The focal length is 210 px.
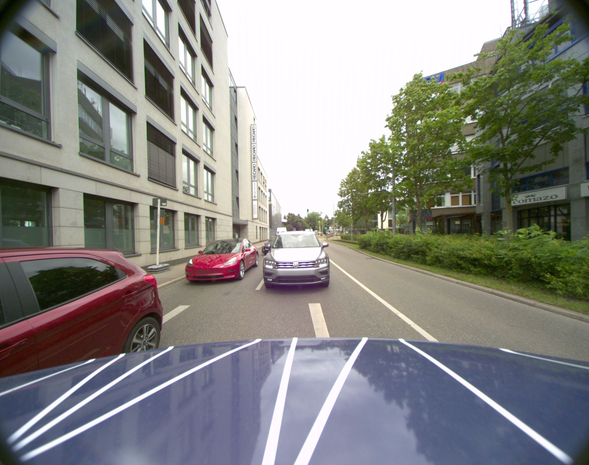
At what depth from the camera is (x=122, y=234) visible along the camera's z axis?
8182mm

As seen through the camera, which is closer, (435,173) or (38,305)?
(38,305)

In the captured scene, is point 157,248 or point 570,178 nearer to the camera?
point 157,248

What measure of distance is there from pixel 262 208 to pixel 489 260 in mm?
34557

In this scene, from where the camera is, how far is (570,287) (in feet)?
13.9

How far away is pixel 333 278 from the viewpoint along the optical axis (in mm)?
7575

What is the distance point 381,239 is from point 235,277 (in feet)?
33.5

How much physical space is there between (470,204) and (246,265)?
117 ft

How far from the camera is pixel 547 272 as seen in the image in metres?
4.55

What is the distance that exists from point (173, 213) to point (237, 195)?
1669 centimetres

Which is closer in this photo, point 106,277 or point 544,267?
point 106,277

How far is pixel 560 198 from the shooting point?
38.8 feet

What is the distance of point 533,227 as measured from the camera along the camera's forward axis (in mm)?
18355

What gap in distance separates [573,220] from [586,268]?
12082 millimetres

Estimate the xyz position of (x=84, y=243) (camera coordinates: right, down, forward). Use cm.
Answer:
(-635, 26, 621)

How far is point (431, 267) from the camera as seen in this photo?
829cm

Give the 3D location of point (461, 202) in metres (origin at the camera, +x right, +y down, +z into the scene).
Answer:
(20.27, -4.00, 25.32)

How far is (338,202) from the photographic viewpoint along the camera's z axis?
39646 millimetres

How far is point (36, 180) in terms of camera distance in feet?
16.0

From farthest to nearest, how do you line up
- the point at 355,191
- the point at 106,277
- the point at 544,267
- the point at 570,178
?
the point at 355,191, the point at 570,178, the point at 544,267, the point at 106,277

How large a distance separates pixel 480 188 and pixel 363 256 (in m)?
15.1

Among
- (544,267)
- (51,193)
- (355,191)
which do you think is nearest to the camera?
(544,267)

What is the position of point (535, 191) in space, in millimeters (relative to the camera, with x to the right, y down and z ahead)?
(15466, -2798, 13318)
